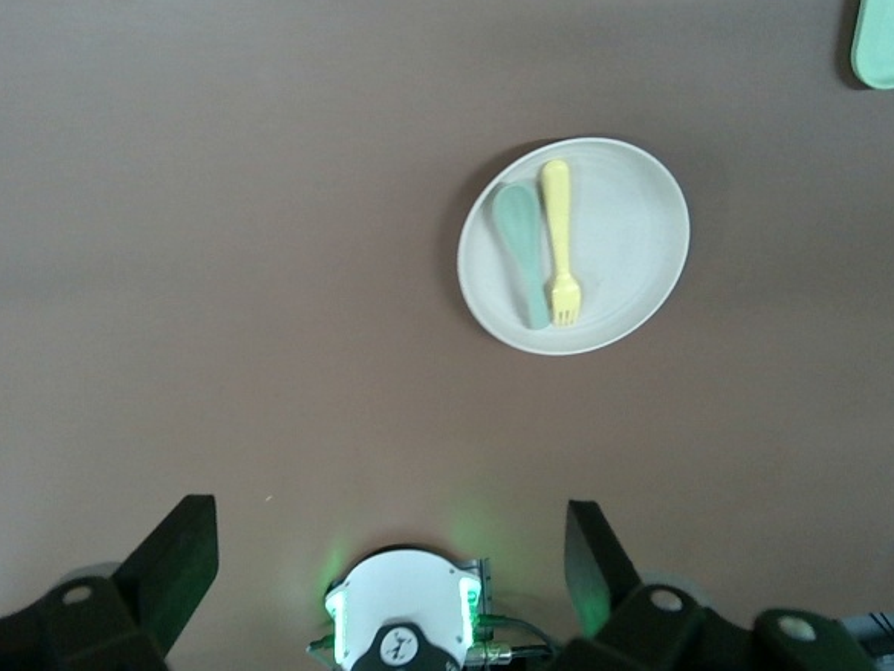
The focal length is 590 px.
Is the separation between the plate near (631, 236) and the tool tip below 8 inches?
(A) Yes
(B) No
B
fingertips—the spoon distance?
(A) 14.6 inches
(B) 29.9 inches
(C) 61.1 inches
A
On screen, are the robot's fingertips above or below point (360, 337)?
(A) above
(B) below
B
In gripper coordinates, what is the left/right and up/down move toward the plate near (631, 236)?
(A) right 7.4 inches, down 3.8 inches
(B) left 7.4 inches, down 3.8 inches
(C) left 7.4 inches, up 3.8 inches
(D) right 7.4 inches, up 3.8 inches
D
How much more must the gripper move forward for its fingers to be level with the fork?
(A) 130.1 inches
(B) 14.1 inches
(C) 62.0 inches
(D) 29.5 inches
B
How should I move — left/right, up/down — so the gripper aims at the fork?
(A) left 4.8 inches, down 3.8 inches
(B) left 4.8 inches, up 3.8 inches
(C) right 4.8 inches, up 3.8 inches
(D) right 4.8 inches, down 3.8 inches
C
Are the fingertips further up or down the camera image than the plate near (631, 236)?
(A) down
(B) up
A
